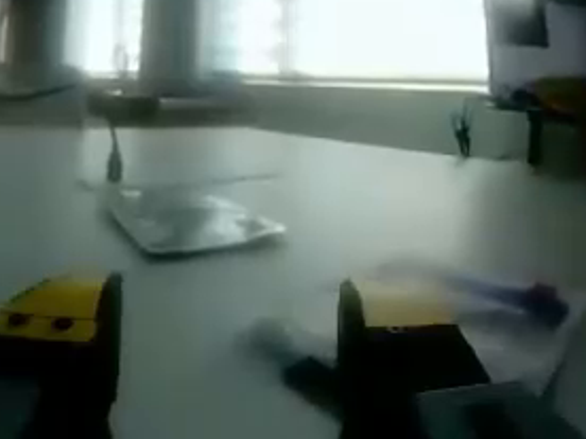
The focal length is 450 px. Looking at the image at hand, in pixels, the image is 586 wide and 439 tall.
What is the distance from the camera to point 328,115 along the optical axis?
1.829 metres

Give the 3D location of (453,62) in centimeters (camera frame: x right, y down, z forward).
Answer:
(57.2, -50.7, 142.2)

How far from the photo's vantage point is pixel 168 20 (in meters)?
2.652

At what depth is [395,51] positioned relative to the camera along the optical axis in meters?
1.583

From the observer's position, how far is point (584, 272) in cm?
30.7

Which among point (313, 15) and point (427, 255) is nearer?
point (427, 255)

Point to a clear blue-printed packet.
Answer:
(506, 317)

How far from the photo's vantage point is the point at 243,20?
217.0cm

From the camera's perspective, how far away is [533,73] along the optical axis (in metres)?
1.020

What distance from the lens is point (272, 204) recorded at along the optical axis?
573mm

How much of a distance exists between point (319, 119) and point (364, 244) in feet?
4.946

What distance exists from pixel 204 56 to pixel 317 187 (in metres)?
2.053

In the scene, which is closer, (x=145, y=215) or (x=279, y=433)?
(x=279, y=433)

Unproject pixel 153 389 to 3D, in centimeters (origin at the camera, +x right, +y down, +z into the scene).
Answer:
(-6.1, 8.4, 19.7)

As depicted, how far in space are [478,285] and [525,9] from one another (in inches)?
39.56

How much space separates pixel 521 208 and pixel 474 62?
40.76 inches

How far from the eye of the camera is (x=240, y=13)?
2172mm

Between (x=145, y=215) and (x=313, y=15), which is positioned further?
(x=313, y=15)
